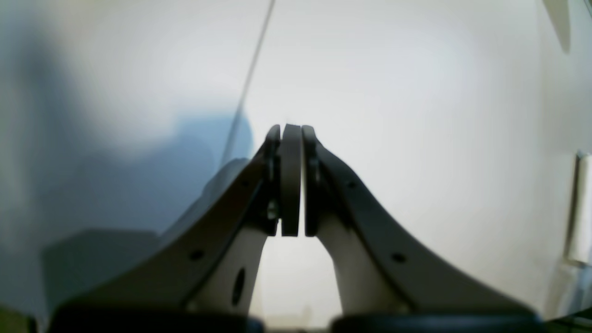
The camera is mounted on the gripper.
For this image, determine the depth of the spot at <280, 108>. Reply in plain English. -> 15.4 cm from the camera.
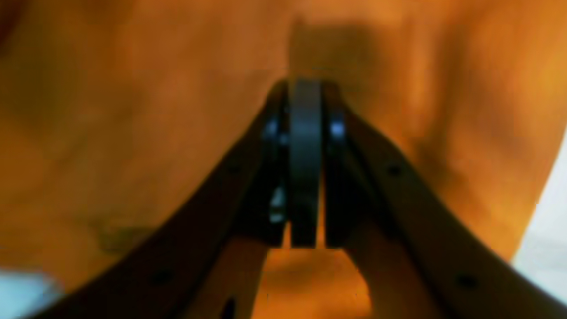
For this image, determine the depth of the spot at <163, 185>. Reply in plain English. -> 16.1 cm from the camera.
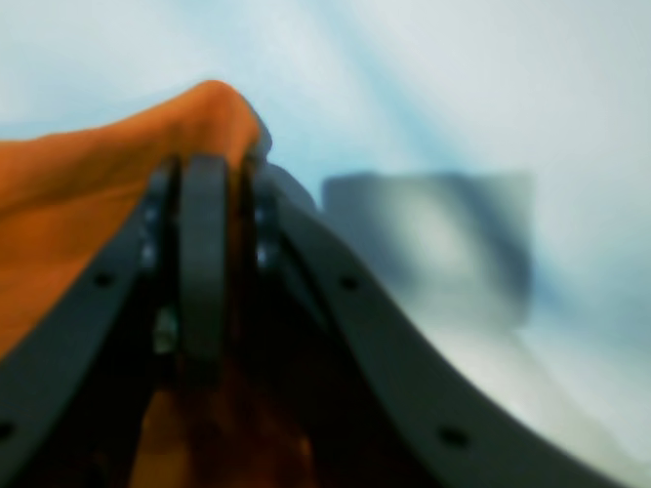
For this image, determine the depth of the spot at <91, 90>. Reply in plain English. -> 10.6 cm from the camera.
